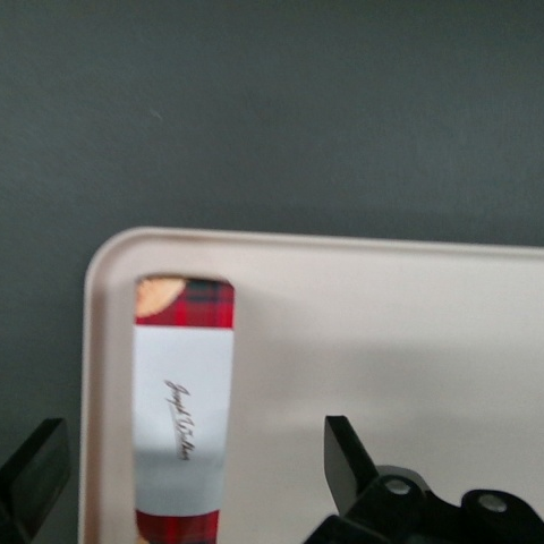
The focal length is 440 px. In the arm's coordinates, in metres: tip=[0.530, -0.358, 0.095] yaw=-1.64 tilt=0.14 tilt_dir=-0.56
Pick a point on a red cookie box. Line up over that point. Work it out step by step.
Red cookie box: at (184, 414)
Spot straight below the gripper: (192, 400)
Offset right in the picture: about -0.004 m
Offset up in the picture: about -0.005 m
Picture right, in the arm's axes = (cos(yaw), sin(yaw)) = (cos(-1.64), sin(-1.64)) = (-0.069, -0.998)
Picture up, in the arm's axes = (-sin(yaw), cos(yaw)) = (0.998, -0.069)
Move = offset right * picture right + offset up * picture up = -0.004 * (-0.069, -0.998) + (-0.005) * (0.998, -0.069) = (-0.005, 0.004) m
New position = tip + move = (0.530, -0.358) + (-0.005, 0.004) = (0.525, -0.354) m
Length of the move = sqrt((-0.005)^2 + 0.004^2) = 0.006 m
Lined up before moving (within 0.02 m)? 0.006 < 0.02, so yes
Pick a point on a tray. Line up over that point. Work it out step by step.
Tray: at (405, 317)
Spot straight below the gripper: (192, 400)
Offset right in the picture: about 0.125 m
Offset up in the picture: about 0.025 m
Picture right, in the arm's axes = (cos(yaw), sin(yaw)) = (cos(-1.64), sin(-1.64)) = (-0.069, -0.998)
Picture up, in the arm's axes = (-sin(yaw), cos(yaw)) = (0.998, -0.069)
Move = offset right * picture right + offset up * picture up = 0.125 * (-0.069, -0.998) + 0.025 * (0.998, -0.069) = (0.016, -0.126) m
New position = tip + move = (0.530, -0.358) + (0.016, -0.126) = (0.546, -0.484) m
Length of the move = sqrt(0.016^2 + (-0.126)^2) = 0.127 m
Lined up before moving (within 0.02 m)? 0.127 >= 0.02, so no
